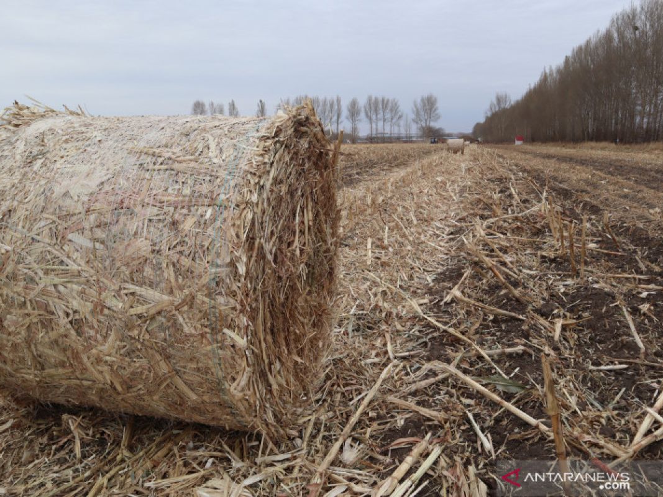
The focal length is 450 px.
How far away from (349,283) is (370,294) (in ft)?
1.24

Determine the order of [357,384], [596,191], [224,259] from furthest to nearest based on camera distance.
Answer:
[596,191]
[357,384]
[224,259]

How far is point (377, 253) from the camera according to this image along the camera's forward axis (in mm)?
6200

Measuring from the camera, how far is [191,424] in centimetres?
305

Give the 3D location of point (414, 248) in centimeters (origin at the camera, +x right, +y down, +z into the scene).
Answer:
(120, -1, 653)

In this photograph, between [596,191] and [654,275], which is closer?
[654,275]

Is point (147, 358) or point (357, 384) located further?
point (357, 384)

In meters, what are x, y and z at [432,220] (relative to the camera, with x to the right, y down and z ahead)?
(1.79, -0.50, 8.03)

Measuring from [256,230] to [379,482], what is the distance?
5.24 ft

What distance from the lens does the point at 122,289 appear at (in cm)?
248

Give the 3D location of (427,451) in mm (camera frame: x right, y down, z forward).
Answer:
(594, 1262, 2802)

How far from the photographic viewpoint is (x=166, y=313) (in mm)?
2417

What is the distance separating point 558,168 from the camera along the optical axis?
1694cm

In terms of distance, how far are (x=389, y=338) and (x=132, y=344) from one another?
7.66 ft

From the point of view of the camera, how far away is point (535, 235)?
6613 mm

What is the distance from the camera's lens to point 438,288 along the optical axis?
515 cm

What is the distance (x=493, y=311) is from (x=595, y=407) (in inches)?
56.3

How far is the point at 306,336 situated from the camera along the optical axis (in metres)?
3.43

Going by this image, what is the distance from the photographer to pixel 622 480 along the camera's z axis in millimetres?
2454

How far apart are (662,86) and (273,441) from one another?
47513mm

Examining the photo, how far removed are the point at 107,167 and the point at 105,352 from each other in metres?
1.12

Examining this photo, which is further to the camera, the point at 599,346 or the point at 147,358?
the point at 599,346

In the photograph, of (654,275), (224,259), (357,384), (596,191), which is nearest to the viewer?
(224,259)
